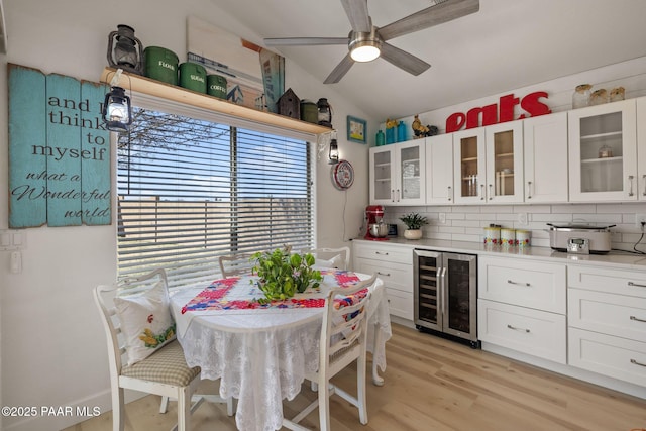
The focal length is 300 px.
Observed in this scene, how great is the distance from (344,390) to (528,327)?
5.32 ft

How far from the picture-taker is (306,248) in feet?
11.0

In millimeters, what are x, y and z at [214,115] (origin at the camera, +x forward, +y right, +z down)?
(2531, -918, -845)

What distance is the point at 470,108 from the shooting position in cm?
330

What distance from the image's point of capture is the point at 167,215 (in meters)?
2.32

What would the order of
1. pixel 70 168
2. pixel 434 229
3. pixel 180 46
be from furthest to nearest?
pixel 434 229
pixel 180 46
pixel 70 168

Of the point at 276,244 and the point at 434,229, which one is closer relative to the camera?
the point at 276,244

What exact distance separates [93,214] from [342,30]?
7.93 feet

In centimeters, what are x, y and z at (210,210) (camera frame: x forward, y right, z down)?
(257, -97, -4)

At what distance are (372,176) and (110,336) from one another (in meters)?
3.21

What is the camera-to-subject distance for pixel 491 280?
270 centimetres

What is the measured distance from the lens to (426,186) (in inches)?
136

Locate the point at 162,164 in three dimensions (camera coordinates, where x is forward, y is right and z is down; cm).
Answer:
(229, -123, -39)

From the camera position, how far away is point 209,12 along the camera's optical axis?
2529 mm

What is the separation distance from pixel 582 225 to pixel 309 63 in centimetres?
299

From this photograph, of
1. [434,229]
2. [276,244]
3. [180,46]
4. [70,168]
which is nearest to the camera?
[70,168]

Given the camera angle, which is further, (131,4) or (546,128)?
(546,128)

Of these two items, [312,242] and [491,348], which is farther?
[312,242]

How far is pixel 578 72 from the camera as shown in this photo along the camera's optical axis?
2.68 m

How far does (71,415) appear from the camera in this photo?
188 cm

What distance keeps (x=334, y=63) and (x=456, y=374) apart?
3.06 m

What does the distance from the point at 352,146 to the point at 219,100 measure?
6.32 ft

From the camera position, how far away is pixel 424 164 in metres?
3.45
